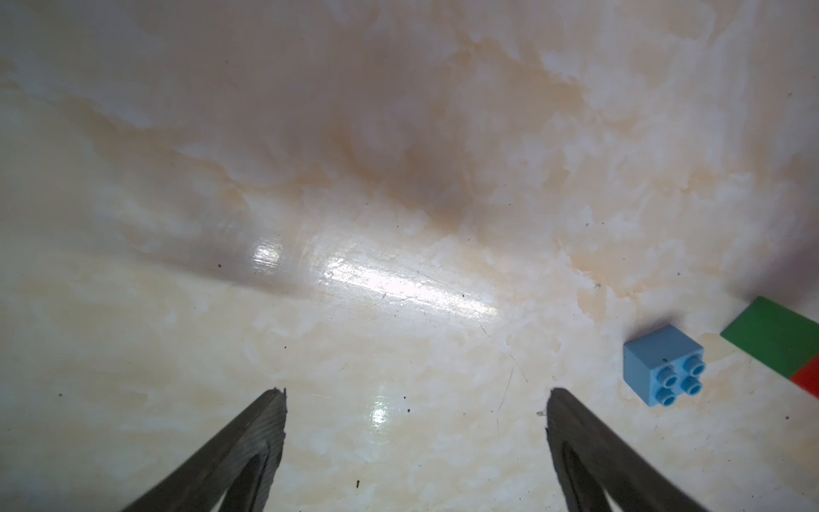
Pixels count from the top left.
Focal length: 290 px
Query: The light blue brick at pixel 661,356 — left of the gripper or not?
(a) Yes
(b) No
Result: (b) No
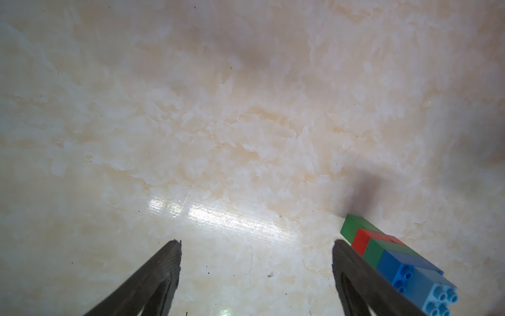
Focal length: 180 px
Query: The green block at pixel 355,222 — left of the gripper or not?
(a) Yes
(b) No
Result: (b) No
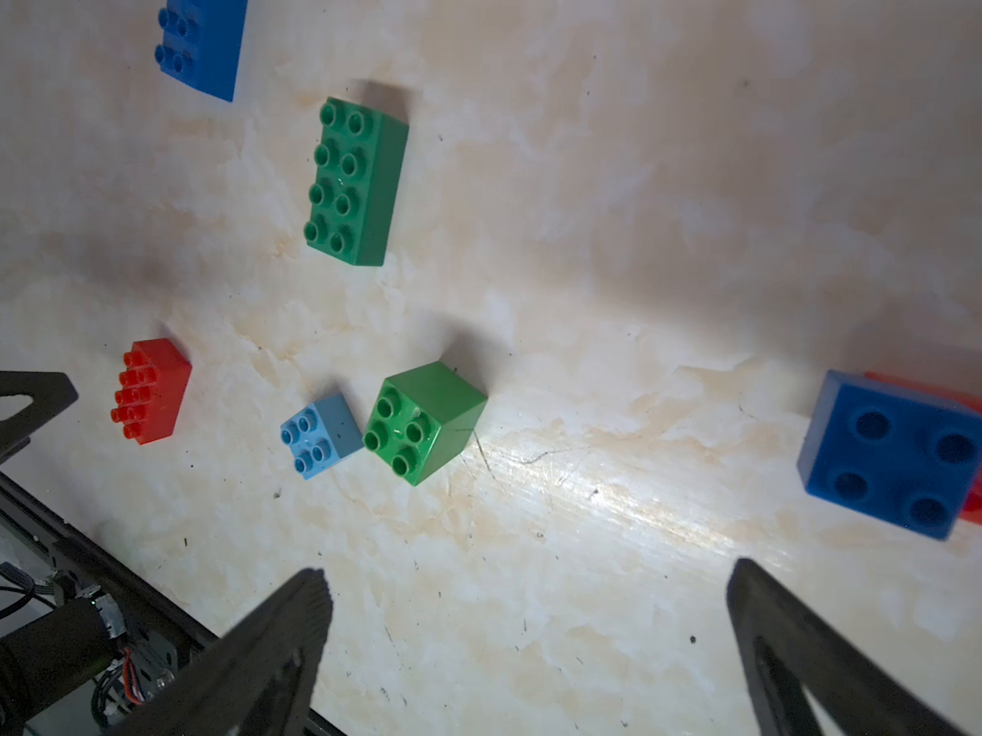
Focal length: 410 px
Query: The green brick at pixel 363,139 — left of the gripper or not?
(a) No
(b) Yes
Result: (b) Yes
